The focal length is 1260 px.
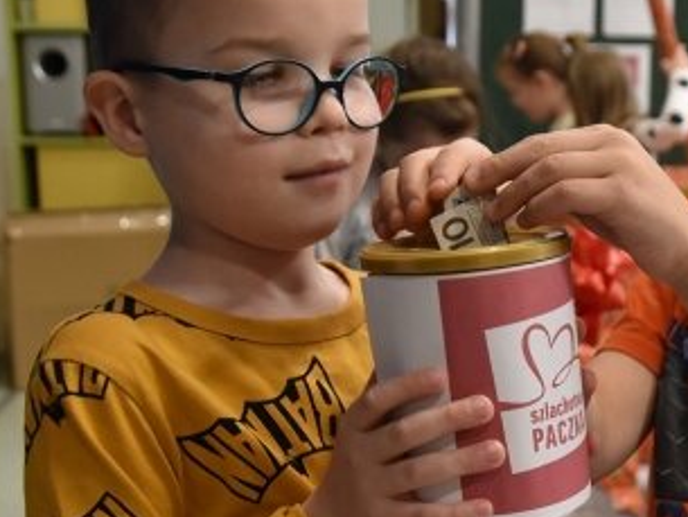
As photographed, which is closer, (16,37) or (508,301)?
(508,301)

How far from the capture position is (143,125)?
0.78 meters

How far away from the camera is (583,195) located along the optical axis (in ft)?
2.12

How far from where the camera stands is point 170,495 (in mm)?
728

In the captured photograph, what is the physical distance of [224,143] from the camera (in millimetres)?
735

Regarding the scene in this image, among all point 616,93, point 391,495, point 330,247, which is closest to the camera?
point 391,495

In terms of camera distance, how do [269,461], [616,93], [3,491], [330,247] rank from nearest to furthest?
[269,461], [330,247], [616,93], [3,491]

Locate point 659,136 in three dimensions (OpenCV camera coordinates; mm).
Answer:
(695, -272, 2752)

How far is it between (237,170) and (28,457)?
0.64ft

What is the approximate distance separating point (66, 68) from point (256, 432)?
5.05 metres

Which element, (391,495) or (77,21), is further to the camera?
(77,21)

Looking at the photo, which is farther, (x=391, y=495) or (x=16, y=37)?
(x=16, y=37)

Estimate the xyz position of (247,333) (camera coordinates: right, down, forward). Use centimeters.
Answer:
(-6, 4, 77)

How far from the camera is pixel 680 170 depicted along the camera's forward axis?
2.63 meters

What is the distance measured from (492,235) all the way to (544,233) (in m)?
0.03

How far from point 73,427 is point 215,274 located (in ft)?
0.44

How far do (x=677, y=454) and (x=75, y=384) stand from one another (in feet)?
1.39

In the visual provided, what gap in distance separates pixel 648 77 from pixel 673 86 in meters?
1.35

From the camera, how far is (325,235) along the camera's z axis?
2.56ft

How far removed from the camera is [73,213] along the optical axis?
489 cm

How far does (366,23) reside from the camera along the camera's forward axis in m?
0.77

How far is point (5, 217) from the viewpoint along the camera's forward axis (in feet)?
16.2

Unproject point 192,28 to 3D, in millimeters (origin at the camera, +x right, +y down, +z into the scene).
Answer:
(-81, -126, 740)
